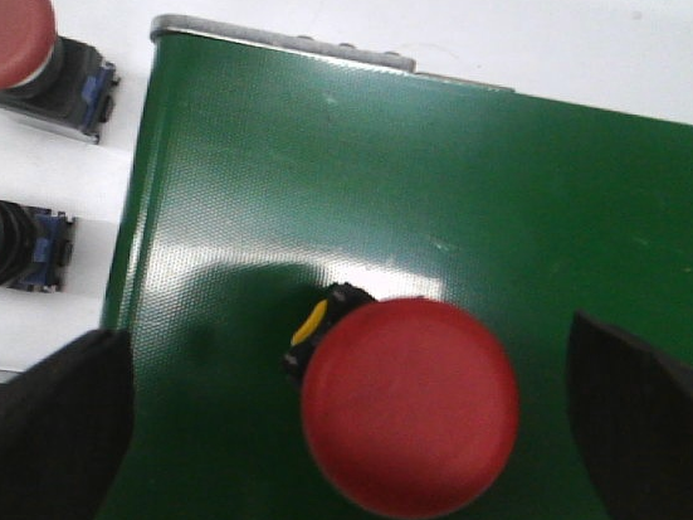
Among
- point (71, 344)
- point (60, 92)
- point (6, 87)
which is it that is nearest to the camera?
point (71, 344)

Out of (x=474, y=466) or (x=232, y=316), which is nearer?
(x=474, y=466)

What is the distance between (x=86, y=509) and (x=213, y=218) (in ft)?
0.328

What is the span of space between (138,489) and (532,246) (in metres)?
0.132

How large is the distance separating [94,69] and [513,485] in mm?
195

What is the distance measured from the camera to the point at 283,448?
0.178 m

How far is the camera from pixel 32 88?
193mm

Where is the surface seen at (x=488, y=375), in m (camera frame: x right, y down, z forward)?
(0.025, 0.020, 0.110)

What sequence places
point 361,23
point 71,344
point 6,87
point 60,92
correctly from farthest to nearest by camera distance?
point 361,23, point 60,92, point 6,87, point 71,344

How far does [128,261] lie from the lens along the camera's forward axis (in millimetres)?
178

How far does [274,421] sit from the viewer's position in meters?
0.178

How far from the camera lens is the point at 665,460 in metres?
0.086

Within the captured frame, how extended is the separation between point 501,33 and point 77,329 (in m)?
0.214

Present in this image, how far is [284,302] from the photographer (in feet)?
0.592

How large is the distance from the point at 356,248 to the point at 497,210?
0.148 feet

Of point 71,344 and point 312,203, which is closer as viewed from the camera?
point 71,344

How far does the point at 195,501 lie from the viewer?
0.175 m

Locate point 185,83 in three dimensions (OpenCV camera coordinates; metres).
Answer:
(-0.047, -0.052, 0.180)

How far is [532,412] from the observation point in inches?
7.32

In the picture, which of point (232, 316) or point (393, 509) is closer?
point (393, 509)

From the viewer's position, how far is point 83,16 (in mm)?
246

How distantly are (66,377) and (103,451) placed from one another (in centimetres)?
1.7

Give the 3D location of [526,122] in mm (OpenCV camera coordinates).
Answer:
(56, -43, 190)
